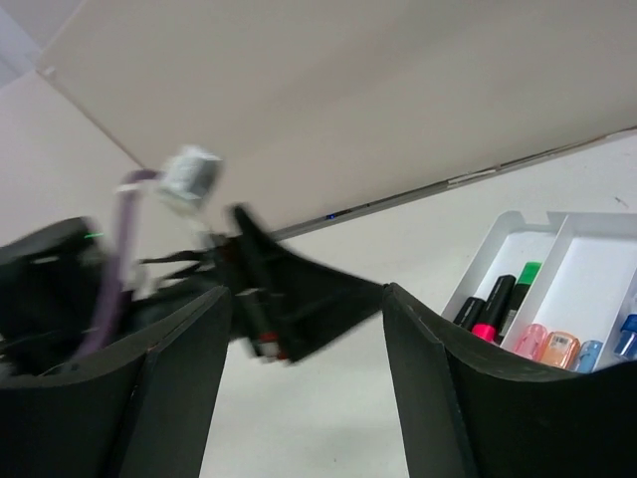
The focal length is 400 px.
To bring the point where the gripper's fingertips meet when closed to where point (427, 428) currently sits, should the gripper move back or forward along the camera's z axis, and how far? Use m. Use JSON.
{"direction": "back", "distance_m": 0.061}

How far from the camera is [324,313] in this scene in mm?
239

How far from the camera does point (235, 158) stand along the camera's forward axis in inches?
32.33

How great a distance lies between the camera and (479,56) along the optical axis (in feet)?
1.758

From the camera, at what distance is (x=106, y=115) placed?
32.89 inches

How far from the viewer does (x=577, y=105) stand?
1.783ft

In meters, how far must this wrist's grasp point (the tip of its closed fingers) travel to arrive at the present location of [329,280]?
0.095

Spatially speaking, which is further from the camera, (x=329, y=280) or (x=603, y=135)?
(x=603, y=135)

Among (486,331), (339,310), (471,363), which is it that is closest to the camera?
(471,363)

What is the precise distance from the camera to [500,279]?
460 millimetres

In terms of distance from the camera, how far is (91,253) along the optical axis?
0.216 m

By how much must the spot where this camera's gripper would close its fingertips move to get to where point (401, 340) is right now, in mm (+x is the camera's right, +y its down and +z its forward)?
(29, 9, -35)

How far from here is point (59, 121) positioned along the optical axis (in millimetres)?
798

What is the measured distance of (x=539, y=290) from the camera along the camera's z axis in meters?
0.417

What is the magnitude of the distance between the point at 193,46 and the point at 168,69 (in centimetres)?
8.0

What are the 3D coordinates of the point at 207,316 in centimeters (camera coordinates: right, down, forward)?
(-3.4, 2.2, 11.7)

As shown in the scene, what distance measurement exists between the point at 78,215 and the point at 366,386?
66.6cm

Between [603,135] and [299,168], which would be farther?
[299,168]

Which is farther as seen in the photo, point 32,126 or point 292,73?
point 32,126

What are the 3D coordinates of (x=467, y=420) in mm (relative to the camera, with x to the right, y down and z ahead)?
(24, 29, 63)

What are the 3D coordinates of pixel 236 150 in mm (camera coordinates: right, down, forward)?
(-172, -186, 803)

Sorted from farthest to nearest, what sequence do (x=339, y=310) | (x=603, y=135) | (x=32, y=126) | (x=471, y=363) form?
(x=32, y=126) > (x=603, y=135) > (x=339, y=310) > (x=471, y=363)

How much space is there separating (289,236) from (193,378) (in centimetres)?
80.4

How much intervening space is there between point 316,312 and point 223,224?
2.631 feet

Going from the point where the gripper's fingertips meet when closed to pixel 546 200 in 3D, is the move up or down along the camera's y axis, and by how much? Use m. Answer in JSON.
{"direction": "up", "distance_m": 0.074}

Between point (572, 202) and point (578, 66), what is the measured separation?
182 mm

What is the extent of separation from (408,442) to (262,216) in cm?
84.8
